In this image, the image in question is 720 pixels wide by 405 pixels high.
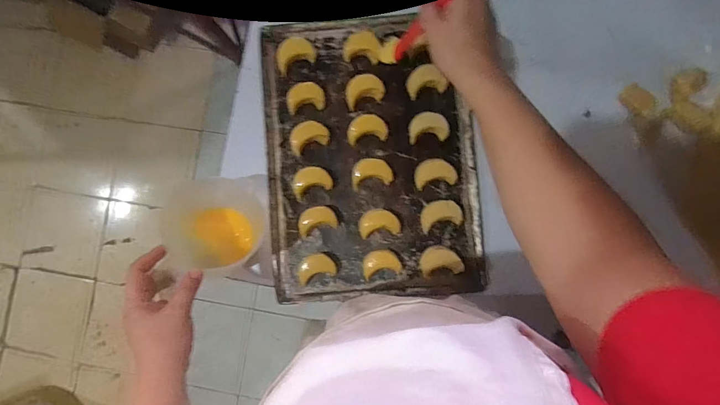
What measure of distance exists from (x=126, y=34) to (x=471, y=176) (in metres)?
1.249

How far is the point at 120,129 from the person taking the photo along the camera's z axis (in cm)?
152.8

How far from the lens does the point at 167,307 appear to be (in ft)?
1.349

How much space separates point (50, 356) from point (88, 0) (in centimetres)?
134.4

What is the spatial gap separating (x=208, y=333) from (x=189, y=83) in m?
0.921

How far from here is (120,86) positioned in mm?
1492

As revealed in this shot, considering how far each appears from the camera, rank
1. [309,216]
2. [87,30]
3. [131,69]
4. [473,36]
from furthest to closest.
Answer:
1. [131,69]
2. [87,30]
3. [309,216]
4. [473,36]

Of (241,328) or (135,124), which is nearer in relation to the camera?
(241,328)

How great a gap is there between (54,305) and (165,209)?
0.597m

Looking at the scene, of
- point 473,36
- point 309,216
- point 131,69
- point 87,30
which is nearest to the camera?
point 473,36

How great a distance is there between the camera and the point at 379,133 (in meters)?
0.604

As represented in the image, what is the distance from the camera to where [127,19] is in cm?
120.6

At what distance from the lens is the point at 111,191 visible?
57.55 inches

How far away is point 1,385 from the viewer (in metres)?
1.453

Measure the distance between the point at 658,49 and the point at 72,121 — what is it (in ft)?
6.204

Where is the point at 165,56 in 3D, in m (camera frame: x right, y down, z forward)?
(-0.735, -0.551, 1.421)

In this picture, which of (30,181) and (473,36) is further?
(30,181)

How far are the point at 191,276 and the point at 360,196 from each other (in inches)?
10.85

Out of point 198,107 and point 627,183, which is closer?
point 627,183

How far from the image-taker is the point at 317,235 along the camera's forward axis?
0.612 metres

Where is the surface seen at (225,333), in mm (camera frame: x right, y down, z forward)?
(-470, 461, 1318)

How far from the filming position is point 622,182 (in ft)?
1.985

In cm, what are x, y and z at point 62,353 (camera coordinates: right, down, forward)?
(-119.3, 60.6, 150.6)
